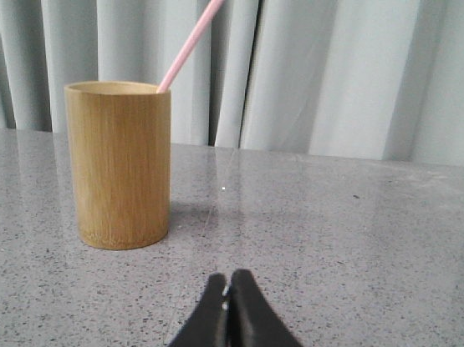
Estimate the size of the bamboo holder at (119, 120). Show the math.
Physical size ≈ 14.8 cm
Edges: (117, 82), (117, 249)
Apparent size = 249 − 82 = 167 px
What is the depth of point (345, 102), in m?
0.674
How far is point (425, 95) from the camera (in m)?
0.670
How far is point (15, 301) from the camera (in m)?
0.273
